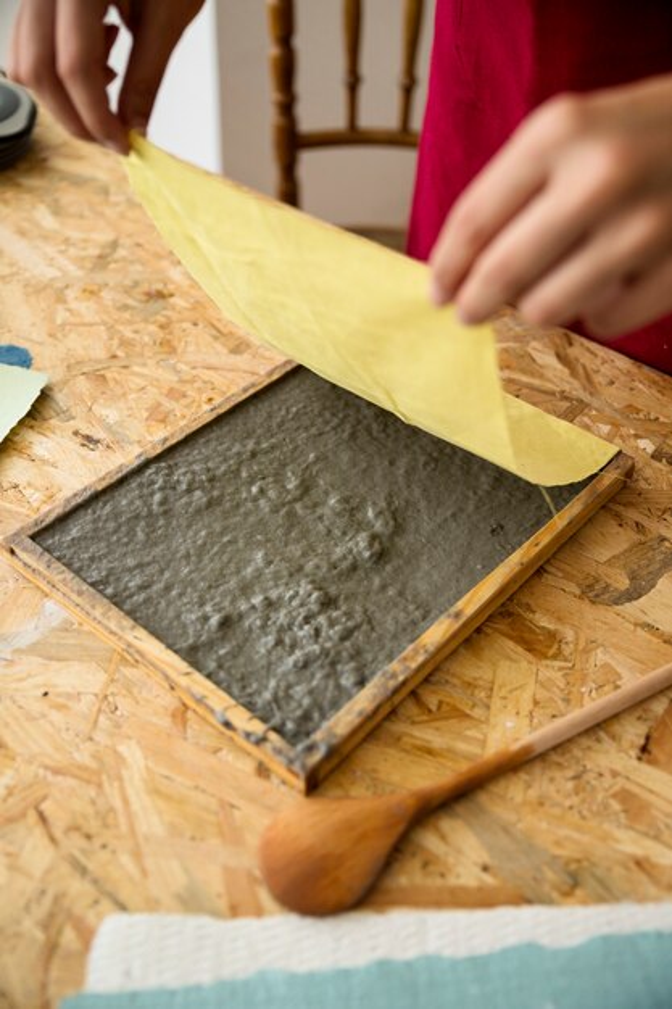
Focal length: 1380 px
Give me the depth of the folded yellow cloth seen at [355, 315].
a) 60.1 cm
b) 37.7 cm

a) 60.1 cm

